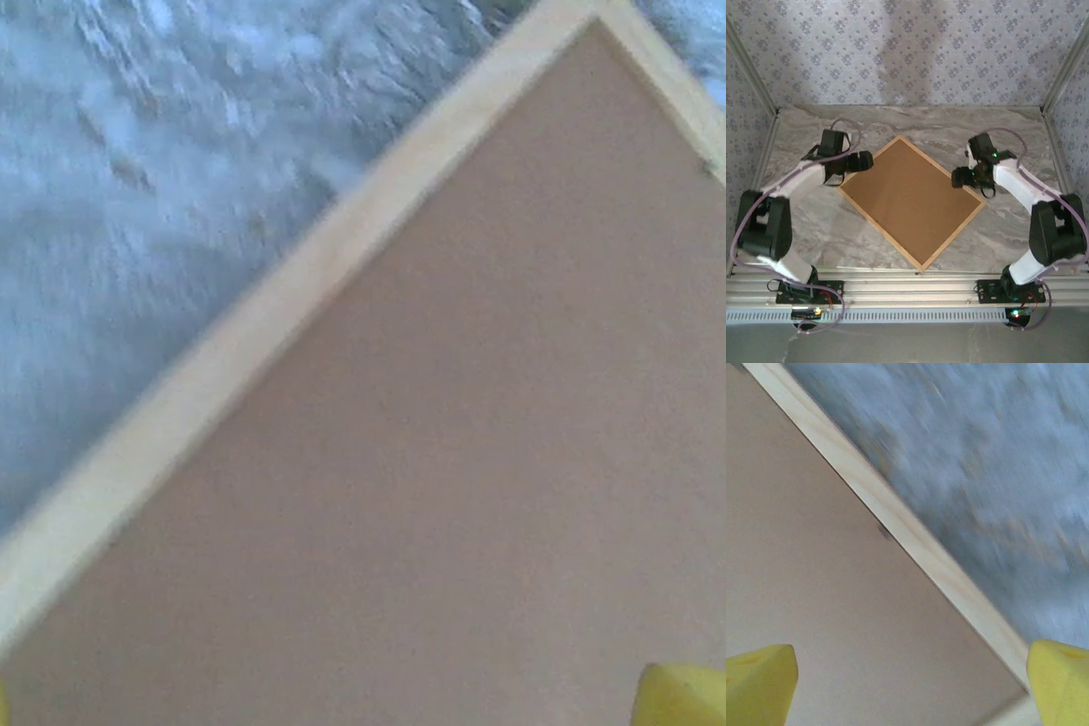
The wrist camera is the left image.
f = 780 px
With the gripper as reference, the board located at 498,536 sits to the right.
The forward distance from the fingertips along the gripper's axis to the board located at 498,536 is 11.2 centimeters.
